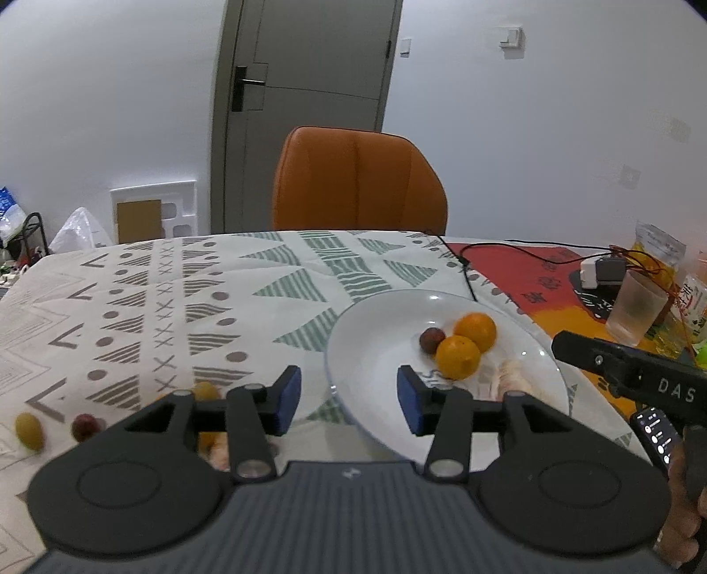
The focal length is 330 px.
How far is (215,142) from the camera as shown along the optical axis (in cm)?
136.6

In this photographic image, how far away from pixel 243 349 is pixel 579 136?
958 mm

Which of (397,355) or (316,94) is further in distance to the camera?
(316,94)

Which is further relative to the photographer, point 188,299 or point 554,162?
point 554,162

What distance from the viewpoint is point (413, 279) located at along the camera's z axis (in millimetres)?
427

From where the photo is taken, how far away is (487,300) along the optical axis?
399 millimetres

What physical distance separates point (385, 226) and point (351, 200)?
11.8 cm

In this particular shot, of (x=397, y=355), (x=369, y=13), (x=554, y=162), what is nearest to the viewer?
(x=397, y=355)

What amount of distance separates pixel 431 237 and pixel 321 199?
0.278 m

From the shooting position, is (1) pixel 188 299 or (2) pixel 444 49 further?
(2) pixel 444 49

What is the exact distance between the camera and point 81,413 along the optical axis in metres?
0.173

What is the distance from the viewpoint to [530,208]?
2.917 feet

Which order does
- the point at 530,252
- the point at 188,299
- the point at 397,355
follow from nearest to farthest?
1. the point at 397,355
2. the point at 188,299
3. the point at 530,252

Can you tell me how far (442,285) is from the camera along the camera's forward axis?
42.6cm

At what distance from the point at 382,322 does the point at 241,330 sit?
13.0 cm

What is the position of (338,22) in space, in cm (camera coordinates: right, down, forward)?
(-6.2, -137.1, 122.8)

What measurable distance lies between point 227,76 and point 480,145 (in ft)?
3.817

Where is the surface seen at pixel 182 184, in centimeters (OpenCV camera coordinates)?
(-82.0, -53.7, 138.8)

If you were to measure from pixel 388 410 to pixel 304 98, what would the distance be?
1.603 m

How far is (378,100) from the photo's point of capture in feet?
5.067

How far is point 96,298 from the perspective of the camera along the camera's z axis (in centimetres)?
29.0

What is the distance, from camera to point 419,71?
49.44 inches

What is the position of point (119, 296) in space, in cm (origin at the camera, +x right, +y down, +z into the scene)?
(-25.8, 0.2, 30.2)
